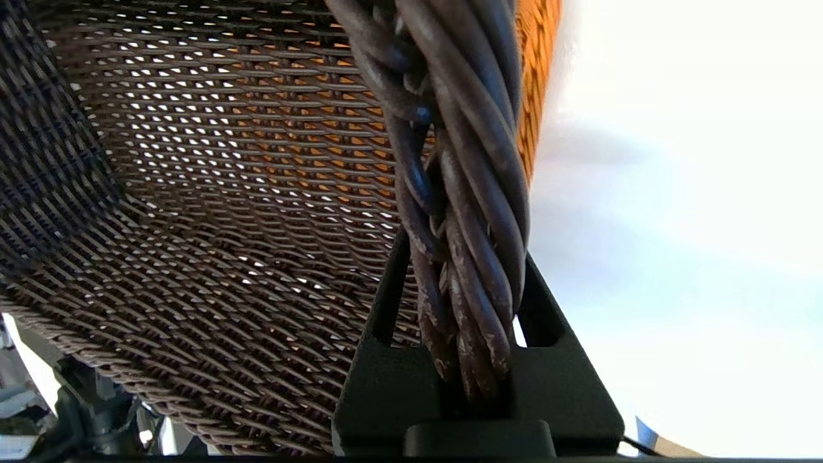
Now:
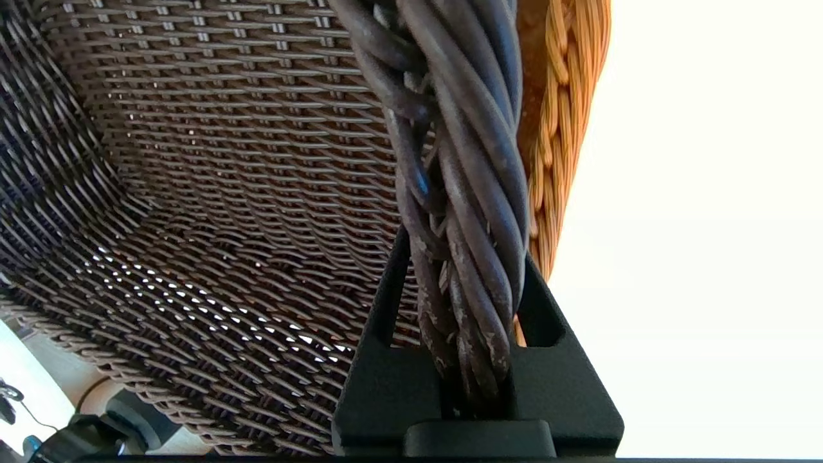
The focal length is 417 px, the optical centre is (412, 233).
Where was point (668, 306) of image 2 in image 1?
[640, 255]
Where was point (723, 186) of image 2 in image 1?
[671, 156]
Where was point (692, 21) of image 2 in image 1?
[640, 45]
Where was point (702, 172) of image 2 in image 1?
[655, 146]
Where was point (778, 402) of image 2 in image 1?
[733, 340]
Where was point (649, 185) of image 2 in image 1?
[620, 158]
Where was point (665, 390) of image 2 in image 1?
[643, 333]
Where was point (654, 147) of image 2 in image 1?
[622, 129]
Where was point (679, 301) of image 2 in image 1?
[648, 251]
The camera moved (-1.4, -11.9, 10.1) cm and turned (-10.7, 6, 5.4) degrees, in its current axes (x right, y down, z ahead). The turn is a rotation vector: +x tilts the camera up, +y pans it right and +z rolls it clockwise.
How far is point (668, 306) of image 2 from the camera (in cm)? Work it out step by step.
Match in image 1: (640, 255)
Lens distortion: small
Without the rotation = (640, 255) rotated by (10.7, -6, -5.4) degrees = (586, 159)
Disparity in y = 159 - 306 = -147 px
Pixels from centre = 159 - 233 = -74 px
Depth = (focal length · move down - pixels from centre · move ahead) / disparity = (417 · (-11.9) - (-74) · 10.1) / (-147) = (-4962.3 - (-747.4)) / (-147) = -4214.9 / (-147) = 28.7 cm
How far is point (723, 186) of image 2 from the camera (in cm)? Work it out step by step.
Match in image 1: (671, 156)
Lens distortion: small
Without the rotation = (671, 156) rotated by (10.7, -6, -5.4) degrees = (615, 56)
Disparity in y = 56 - 186 = -130 px
Pixels from centre = 56 - 233 = -177 px
Depth = (focal length · move down - pixels from centre · move ahead) / disparity = (417 · (-11.9) - (-177) · 10.1) / (-130) = (-4962.3 - (-1787.7)) / (-130) = -3174.6 / (-130) = 24.4 cm
